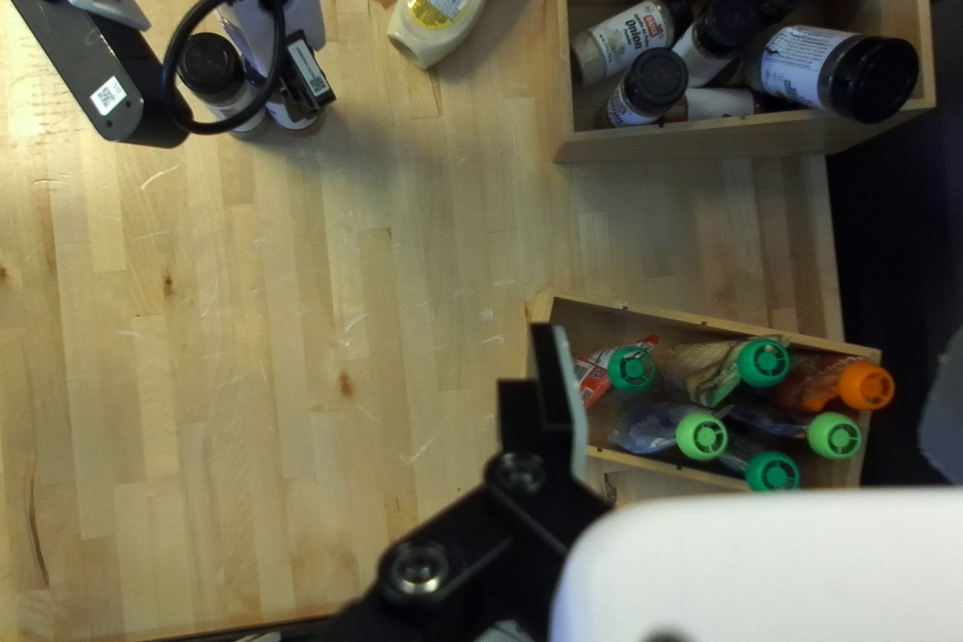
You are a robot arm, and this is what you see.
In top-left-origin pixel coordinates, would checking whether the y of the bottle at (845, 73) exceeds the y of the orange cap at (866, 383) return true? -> no
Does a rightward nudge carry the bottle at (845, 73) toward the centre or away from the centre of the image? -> away from the centre
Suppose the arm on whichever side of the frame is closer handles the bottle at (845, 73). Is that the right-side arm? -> yes
